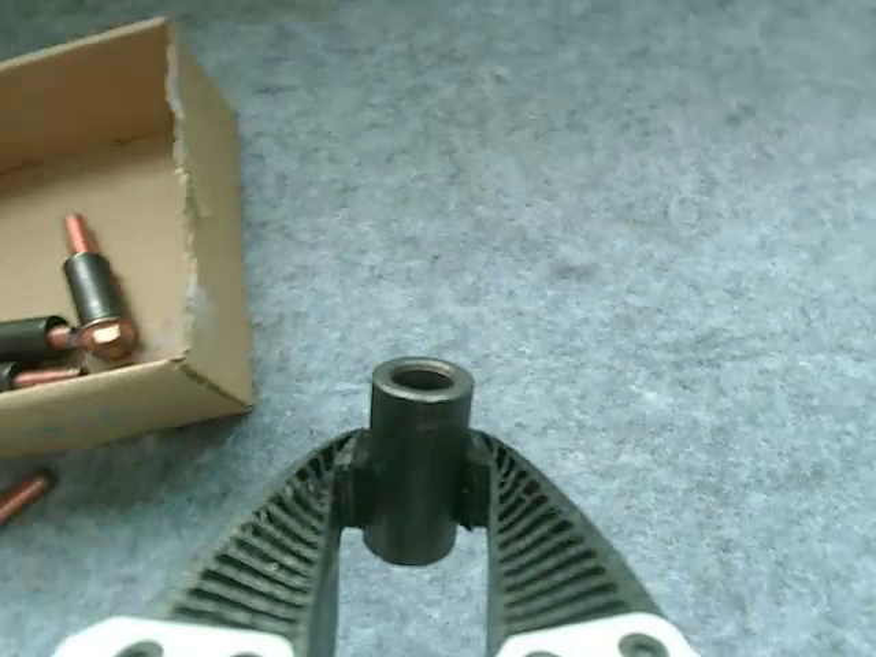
The dark sleeve: how long? (in mm) Roughly is fine. Reply in plain English. -> 39 mm.
Now find how far the dark sleeve seen at (418,412) is from the loose bolt seen at (21,497). (in mm) Roughly is fine. Reply in plain English. -> ~193 mm
how wide would u say the dark sleeve is
(in mm) Roughly is fine. Reply in plain English. -> Looks like 18 mm.
Compare the depth of the dark sleeve and the loose bolt; which is closer to the camera? Reply in plain English. -> The dark sleeve sits closer.
